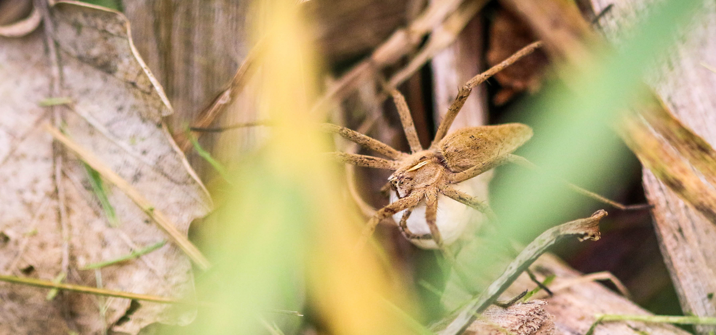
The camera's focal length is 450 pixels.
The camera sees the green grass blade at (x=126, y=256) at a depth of 3.7 centimeters.
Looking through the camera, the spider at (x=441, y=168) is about 4.4 centimeters away.
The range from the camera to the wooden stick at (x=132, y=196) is 3.8 centimeters.
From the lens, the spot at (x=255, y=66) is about 4.3 centimeters away.
